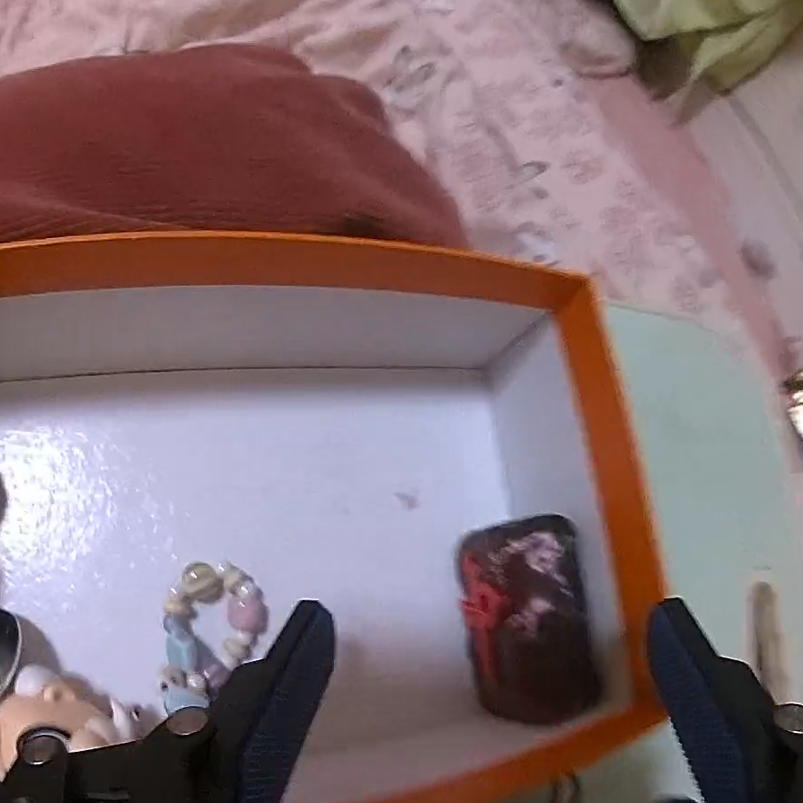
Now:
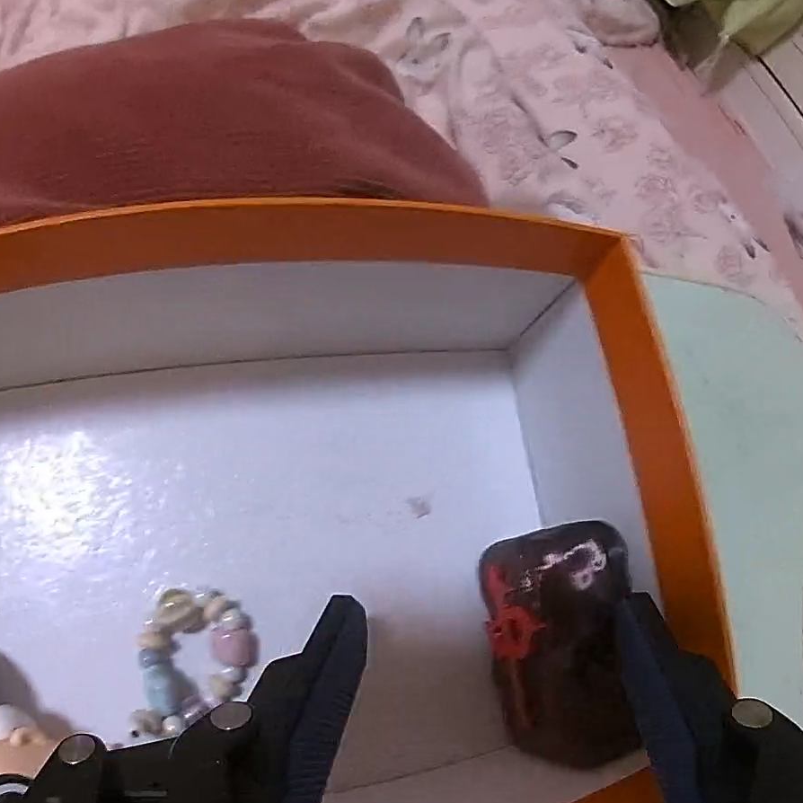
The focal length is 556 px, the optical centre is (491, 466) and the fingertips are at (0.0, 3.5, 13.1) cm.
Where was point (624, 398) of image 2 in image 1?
[587, 418]
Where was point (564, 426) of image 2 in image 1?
[533, 436]
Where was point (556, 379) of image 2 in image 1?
[527, 396]
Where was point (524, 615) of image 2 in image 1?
[491, 591]
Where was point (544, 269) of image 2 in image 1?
[520, 303]
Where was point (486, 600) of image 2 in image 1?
[461, 580]
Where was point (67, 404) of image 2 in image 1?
[92, 395]
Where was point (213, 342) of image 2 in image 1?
[232, 350]
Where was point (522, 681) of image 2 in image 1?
[490, 648]
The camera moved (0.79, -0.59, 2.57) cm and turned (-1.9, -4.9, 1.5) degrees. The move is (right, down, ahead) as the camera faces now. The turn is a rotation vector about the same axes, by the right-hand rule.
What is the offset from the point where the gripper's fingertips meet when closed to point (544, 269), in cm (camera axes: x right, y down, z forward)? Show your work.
In image 1: (520, 303)
Lens distortion: small
Without the rotation = (520, 303) rotated by (1.9, 4.9, -1.5) degrees = (564, 280)
Shift in x = 564 − 544 = 20 px
Pixels from centre = 564 − 491 = 73 px
Depth = (focal length × move right − pixels from centre × move ahead) ÷ shift = (556 × 0.79 − 73 × 2.57) ÷ 20 = (439.24 − 187.61) ÷ 20 = 251.63 ÷ 20 = 12.6 cm
Right of the camera ≈ 1.3 cm
Down from the camera ≈ -4.7 cm
From the fingertips = (right, down, depth) − fingertips = (1.3, -4.7, 12.6) − (0.0, 3.5, 13.1) = (1.3, -8.2, -0.5) cm
Between the fingers? no
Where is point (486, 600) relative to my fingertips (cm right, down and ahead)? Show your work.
In image 1: (461, 580)
Lens distortion: small
Without the rotation = (461, 580) rotated by (1.9, 4.9, -1.5) degrees = (511, 561)
Shift in y = 561 − 600 = -39 px
Pixels from centre = 561 − 466 = 95 px
Depth = (focal length × move down − pixels from centre × move ahead) ÷ shift = (556 × (-0.59) − 95 × 2.57) ÷ (-39) = (-328.04 − 244.15) ÷ (-39) = -572.19 ÷ (-39) = 14.7 cm
Right of the camera = (x − centre x) × depth ÷ focal length = (486 − 491) × 14.7 ÷ 556 = -0.1 cm
Down from the camera = (y − centre y) × depth ÷ focal length = (600 − 466) × 14.7 ÷ 556 = 3.5 cm
From the fingertips = (right, down, depth) − fingertips = (-0.1, 3.5, 14.7) − (0.0, 3.5, 13.1) = (-0.1, 0.0, 1.6) cm
Between the fingers? no
